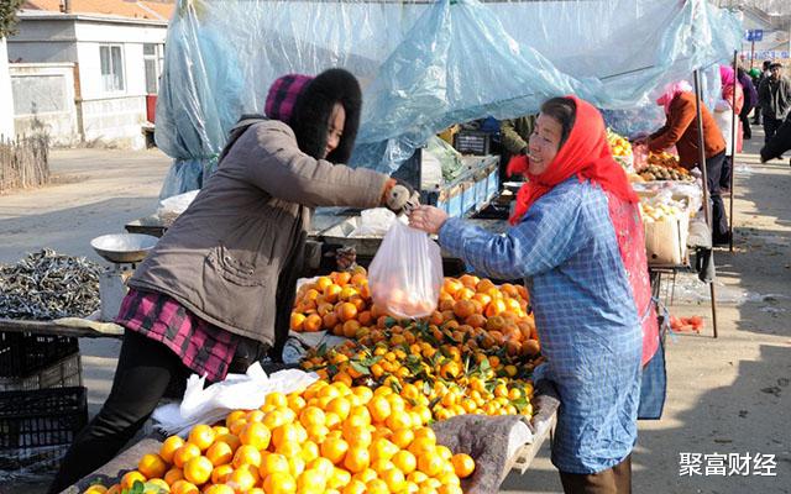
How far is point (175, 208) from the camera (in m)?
5.855
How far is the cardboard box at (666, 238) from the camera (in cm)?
506.2
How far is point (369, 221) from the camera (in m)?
5.828
